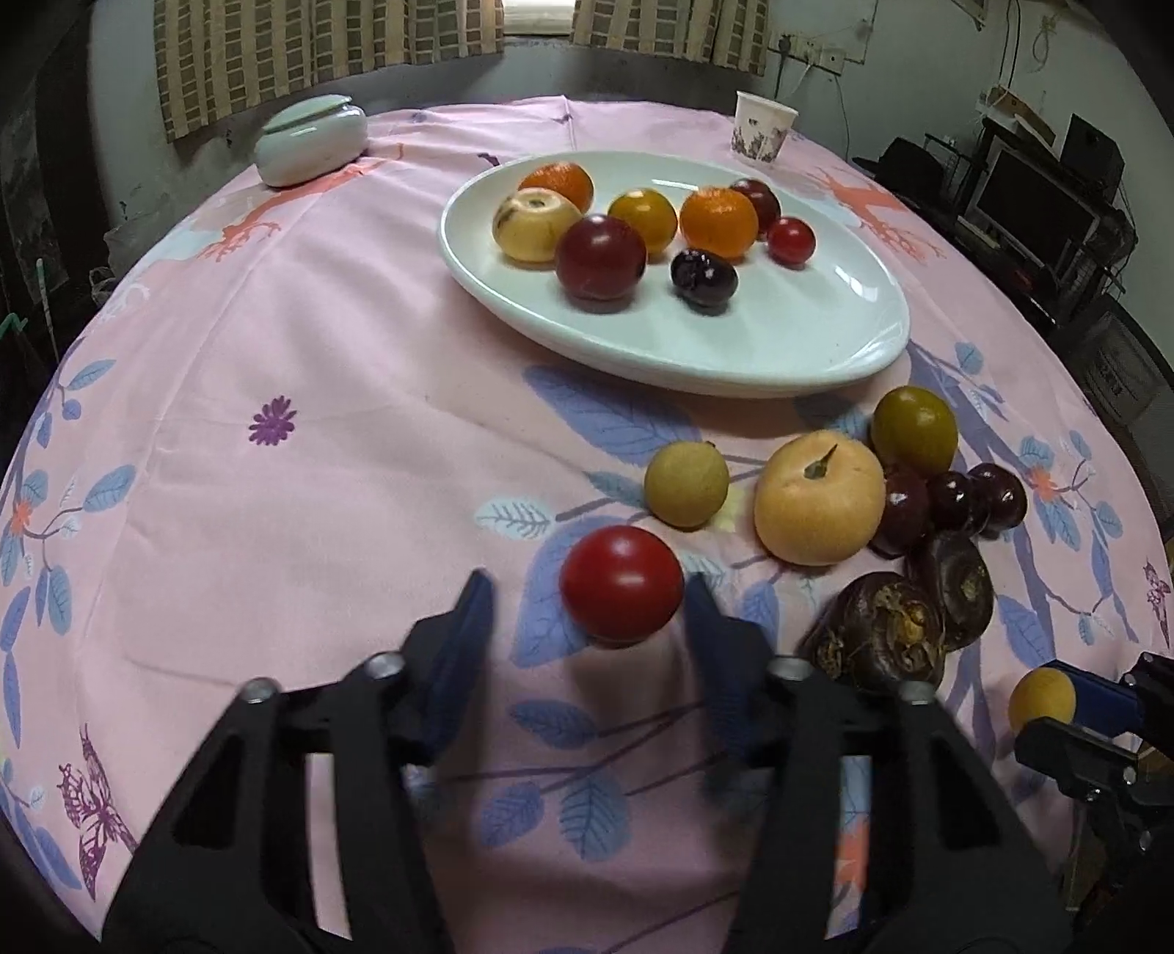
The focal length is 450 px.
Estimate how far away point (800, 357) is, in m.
0.19
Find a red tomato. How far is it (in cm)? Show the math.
Location: (621, 584)
Edges: (588, 534), (654, 632)
Span in the image = √((654 - 588)² + (632 - 534)²) = 118 px
True span ≈ 2.9 cm
Distance = focal length × true span / span in the image = 450 × 2.9 / 118 = 11.1 cm
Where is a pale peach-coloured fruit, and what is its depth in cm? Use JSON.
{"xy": [532, 220], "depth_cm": 19.2}
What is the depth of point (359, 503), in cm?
13.6
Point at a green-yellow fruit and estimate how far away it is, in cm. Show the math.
Location: (687, 478)
Edges: (686, 442), (686, 529)
Span in the image = 529 - 442 = 87 px
True span ≈ 2.6 cm
Distance = focal length × true span / span in the image = 450 × 2.6 / 87 = 13.4 cm
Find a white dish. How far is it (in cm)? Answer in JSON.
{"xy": [821, 326], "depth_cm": 20.6}
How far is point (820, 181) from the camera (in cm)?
38.5
